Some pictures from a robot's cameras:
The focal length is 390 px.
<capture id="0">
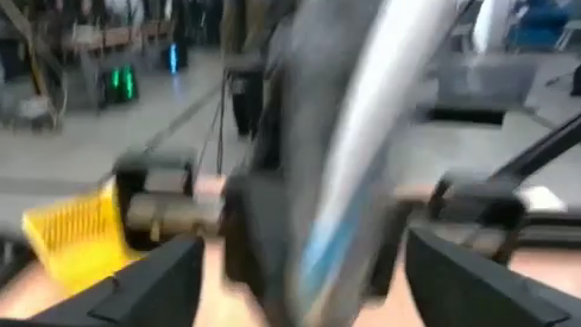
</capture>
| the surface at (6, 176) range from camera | 276.2 cm. |
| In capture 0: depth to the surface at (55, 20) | 395.5 cm. |
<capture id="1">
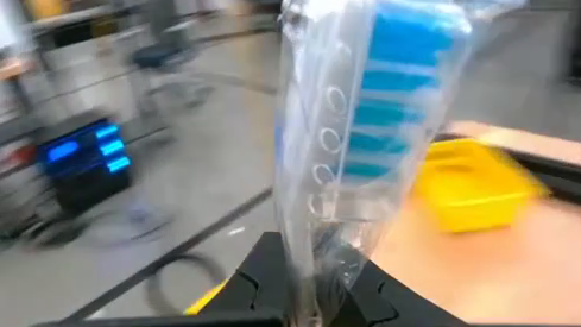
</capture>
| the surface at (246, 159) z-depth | 251.9 cm. |
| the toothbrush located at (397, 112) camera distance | 7.6 cm. |
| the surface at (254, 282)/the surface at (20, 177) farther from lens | The surface at (20, 177). |
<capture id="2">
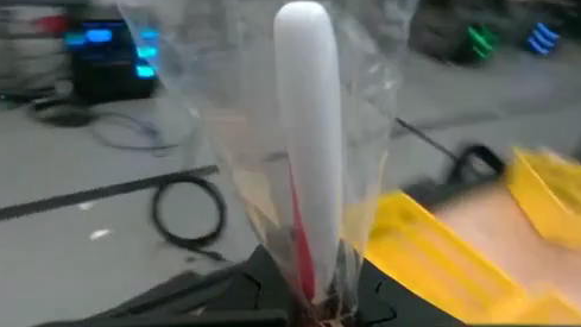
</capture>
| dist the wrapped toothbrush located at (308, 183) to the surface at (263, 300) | 2.2 cm. |
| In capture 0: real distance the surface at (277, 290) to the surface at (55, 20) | 483.2 cm. |
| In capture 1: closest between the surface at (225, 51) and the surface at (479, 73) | The surface at (479, 73). |
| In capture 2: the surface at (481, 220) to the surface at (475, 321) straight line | 21.9 cm. |
